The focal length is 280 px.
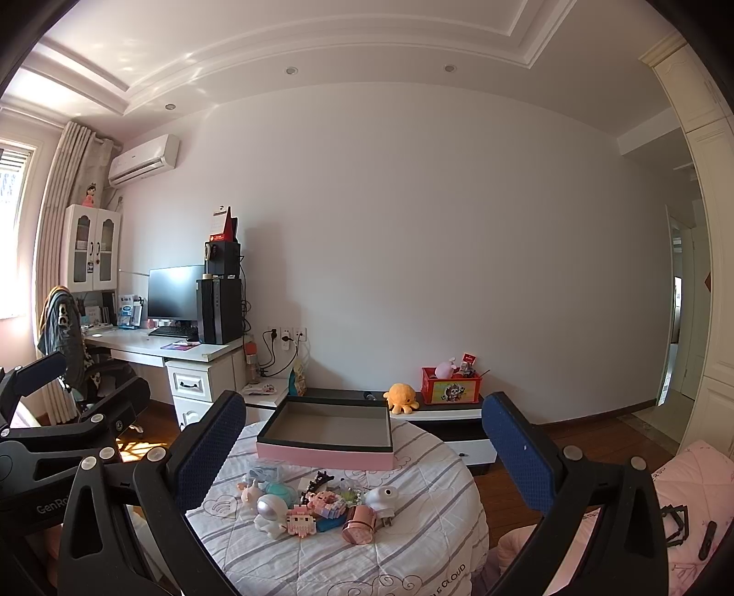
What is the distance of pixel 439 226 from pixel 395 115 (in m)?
0.867

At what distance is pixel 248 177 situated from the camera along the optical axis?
167.8 cm

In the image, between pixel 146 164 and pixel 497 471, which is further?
pixel 146 164

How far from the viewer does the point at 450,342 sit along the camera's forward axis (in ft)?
5.574

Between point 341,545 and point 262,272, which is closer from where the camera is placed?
point 341,545

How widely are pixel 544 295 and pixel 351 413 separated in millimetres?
1607

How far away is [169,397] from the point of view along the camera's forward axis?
187.8 cm

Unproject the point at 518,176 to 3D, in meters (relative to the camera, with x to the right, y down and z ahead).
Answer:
(1.091, -0.961, 1.579)

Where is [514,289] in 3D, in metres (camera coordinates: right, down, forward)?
(0.996, -0.159, 1.649)

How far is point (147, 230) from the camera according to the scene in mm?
1752

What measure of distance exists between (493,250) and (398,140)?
951 millimetres

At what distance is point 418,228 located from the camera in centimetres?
165.5

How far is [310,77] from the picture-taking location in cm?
147.9

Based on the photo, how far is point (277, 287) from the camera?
1723 millimetres

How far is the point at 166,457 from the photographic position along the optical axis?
0.211 ft

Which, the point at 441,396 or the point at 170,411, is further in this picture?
the point at 170,411

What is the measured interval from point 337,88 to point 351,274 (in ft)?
4.691
